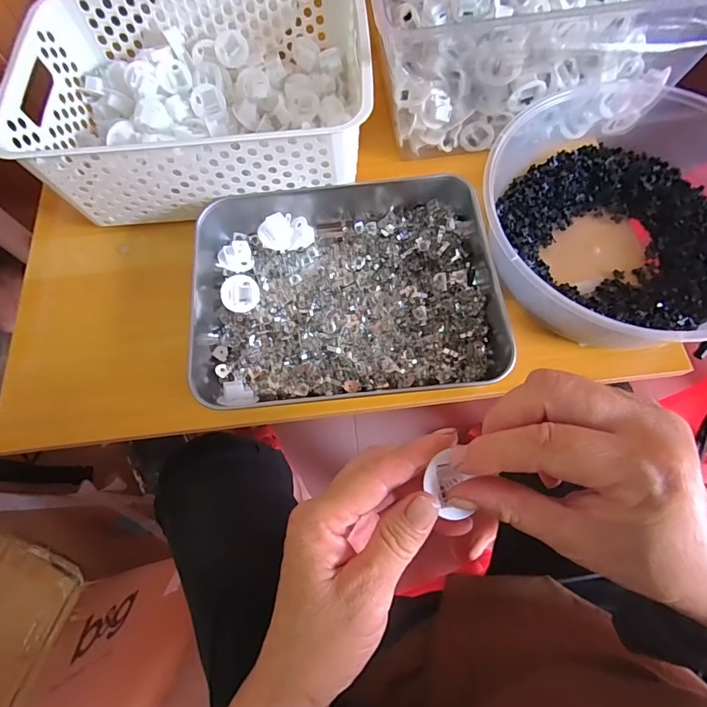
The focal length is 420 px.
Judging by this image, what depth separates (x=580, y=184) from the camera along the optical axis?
40.8 cm

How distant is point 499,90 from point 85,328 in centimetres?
44.8

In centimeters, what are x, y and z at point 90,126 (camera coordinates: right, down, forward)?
(-28.0, -24.2, 44.4)

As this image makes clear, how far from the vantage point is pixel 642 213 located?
406mm

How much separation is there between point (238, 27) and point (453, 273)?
33.6 centimetres

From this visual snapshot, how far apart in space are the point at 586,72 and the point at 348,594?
18.40 inches

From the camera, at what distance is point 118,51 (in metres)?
0.437

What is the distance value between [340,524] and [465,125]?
40.3 centimetres

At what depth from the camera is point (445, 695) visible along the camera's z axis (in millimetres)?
256

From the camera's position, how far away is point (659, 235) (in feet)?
1.299

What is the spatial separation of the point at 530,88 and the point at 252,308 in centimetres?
31.9

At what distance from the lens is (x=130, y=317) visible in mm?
414

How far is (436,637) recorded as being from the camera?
0.976ft

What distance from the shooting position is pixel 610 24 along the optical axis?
1.317ft

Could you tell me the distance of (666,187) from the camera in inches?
15.67

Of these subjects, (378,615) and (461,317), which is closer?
(378,615)

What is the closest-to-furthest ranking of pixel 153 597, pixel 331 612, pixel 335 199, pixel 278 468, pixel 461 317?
pixel 331 612, pixel 461 317, pixel 335 199, pixel 278 468, pixel 153 597

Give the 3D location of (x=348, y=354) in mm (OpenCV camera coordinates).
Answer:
(-4, 1, 369)

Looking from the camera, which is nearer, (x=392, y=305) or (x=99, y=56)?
(x=392, y=305)

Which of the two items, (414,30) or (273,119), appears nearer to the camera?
(414,30)

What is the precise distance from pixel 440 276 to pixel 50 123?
393 mm

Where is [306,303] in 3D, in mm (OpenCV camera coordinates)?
(-44, -47, 394)

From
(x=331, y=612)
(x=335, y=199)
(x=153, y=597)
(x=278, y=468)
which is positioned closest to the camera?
(x=331, y=612)
